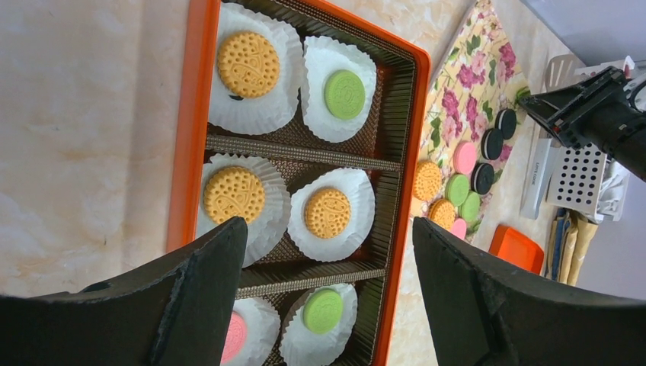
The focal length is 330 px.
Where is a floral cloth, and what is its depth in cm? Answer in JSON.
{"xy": [481, 83], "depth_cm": 46.2}
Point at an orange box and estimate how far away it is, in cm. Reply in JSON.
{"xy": [326, 15], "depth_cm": 24.8}
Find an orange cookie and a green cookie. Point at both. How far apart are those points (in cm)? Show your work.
Orange cookie: pixel (328, 203), depth ≈ 30.9 cm
Green cookie: pixel (343, 91), depth ≈ 30.7 cm
Offset in the image plane ≈ 10.5 cm
Depth offset = 30.9 - 30.7 = 0.2 cm
Total distance = √(offset in the image plane² + depth offset²) = √(10.5² + 0.2²) = 10.5 cm
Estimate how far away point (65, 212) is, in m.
0.20
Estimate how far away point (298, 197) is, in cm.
29.6
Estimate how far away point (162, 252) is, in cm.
24.3
